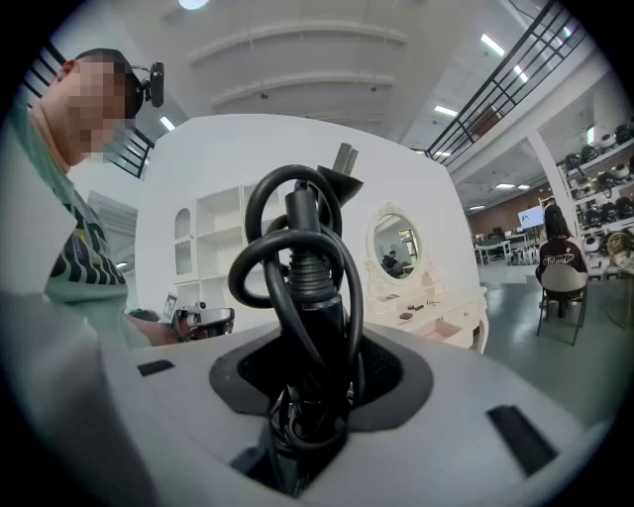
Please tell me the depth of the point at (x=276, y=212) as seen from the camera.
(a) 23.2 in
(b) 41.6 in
b
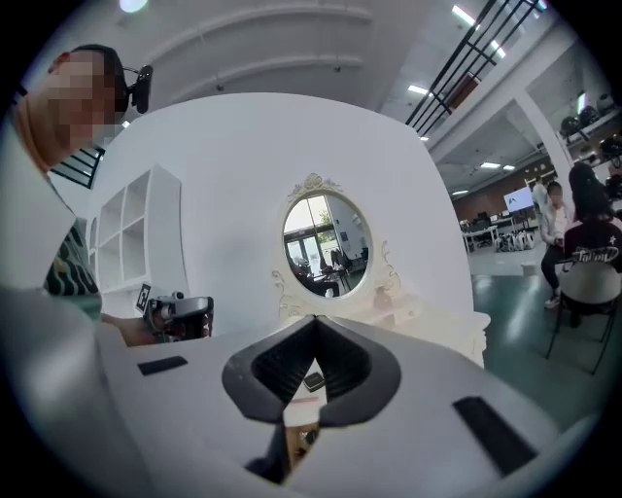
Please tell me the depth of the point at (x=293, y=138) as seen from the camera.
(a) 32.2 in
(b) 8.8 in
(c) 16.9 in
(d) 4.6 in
a
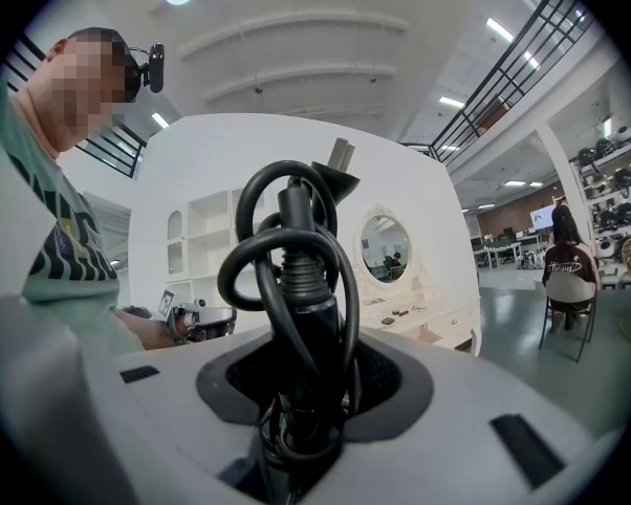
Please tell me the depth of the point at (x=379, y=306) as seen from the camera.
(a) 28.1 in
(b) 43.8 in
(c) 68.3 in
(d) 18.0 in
b
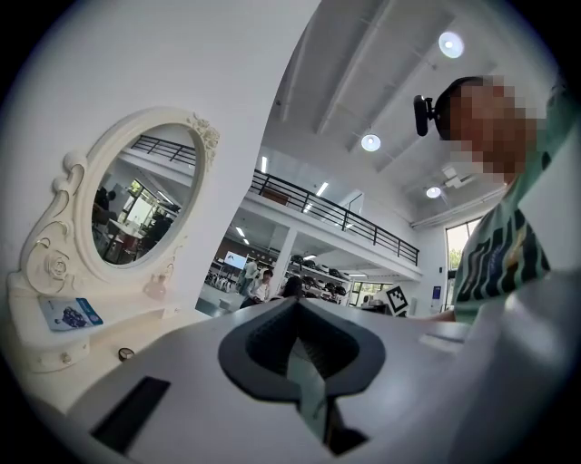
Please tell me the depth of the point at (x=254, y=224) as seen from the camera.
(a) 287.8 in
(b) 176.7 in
b
